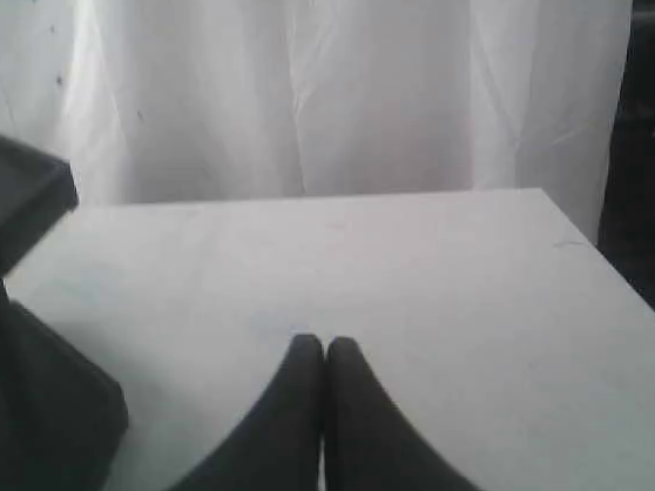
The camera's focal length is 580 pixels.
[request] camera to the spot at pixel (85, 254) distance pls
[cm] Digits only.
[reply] 60.7
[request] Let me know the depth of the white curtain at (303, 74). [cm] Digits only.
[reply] 69.2
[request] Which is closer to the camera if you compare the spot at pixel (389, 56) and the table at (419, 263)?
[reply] table at (419, 263)
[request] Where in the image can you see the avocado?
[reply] not in this picture
